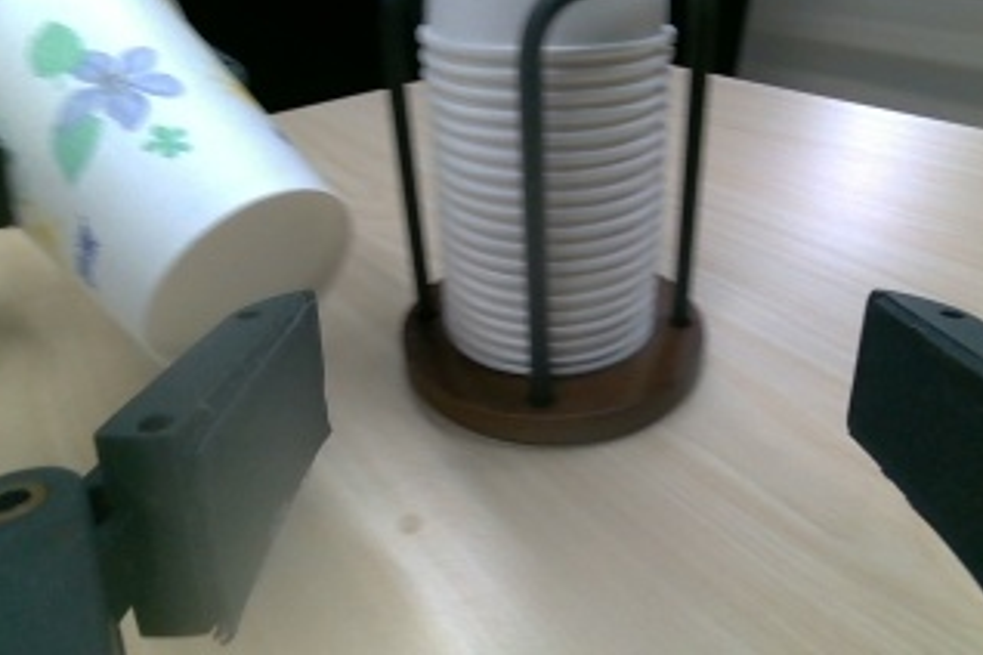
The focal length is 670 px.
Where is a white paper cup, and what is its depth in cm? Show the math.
Position in the image: (174, 202)
Edge pixels: (29, 231), (224, 68)
Apparent size = sqrt((224 - 29)**2 + (231 - 68)**2) = 254 px
True size ~ 5.5 cm
Depth = focal length * true size / apparent size = 670 * 5.5 / 254 = 14.5 cm
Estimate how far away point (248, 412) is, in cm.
7.2
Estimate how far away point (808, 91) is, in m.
1.585
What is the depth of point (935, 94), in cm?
139.7
